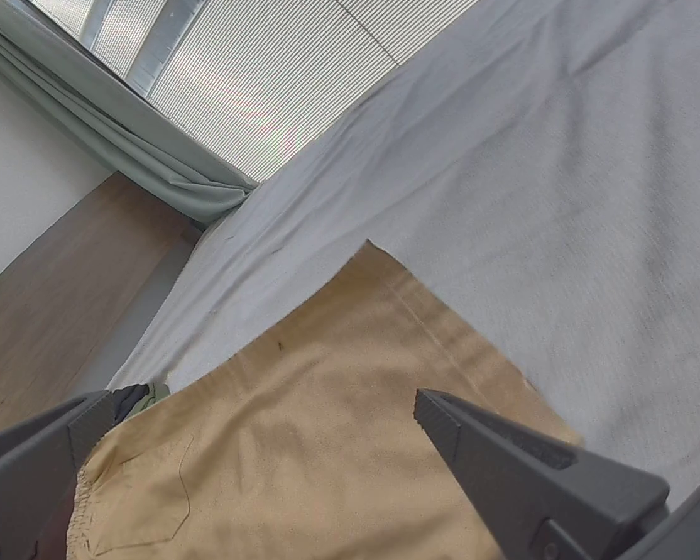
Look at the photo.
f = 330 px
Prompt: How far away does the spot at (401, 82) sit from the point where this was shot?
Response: ~69.0 centimeters

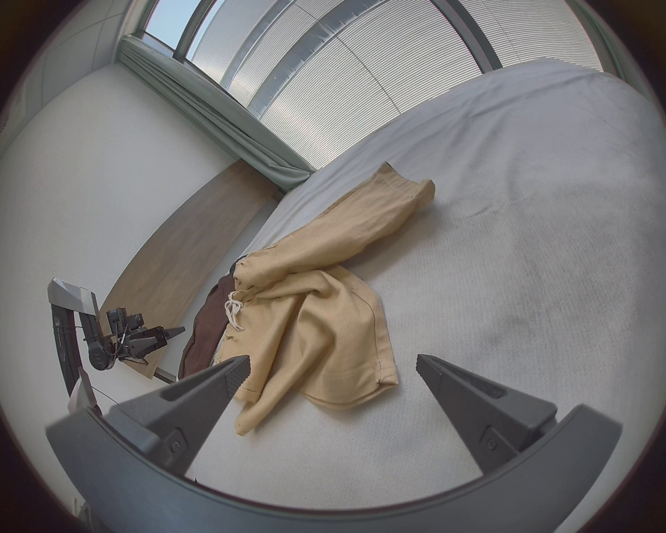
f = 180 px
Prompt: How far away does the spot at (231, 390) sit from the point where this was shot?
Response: ~6.7 centimeters

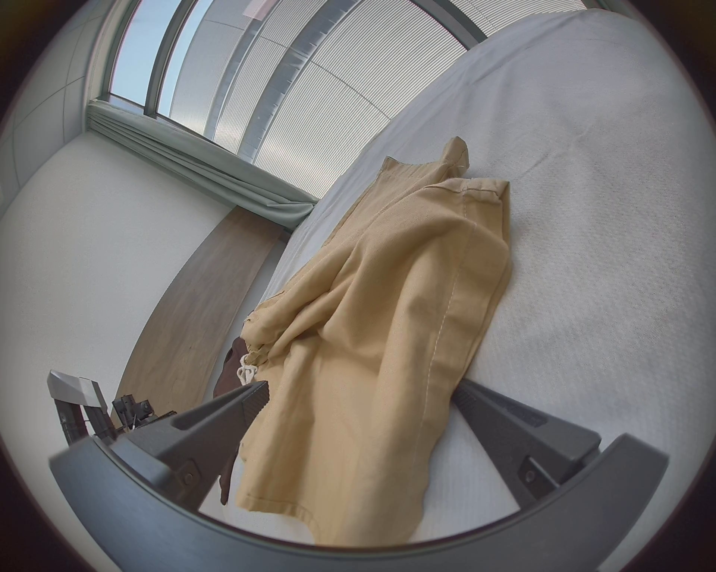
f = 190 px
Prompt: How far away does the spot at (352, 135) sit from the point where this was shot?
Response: ~91.6 centimeters

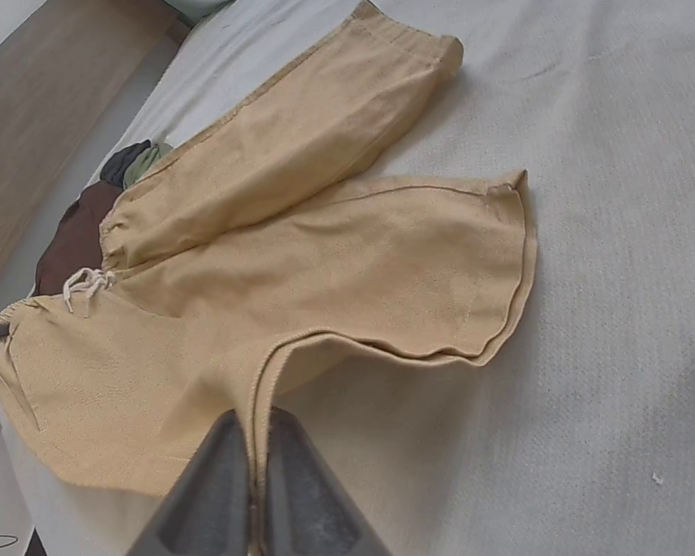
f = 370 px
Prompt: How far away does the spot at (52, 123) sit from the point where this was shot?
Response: ~76.8 centimeters

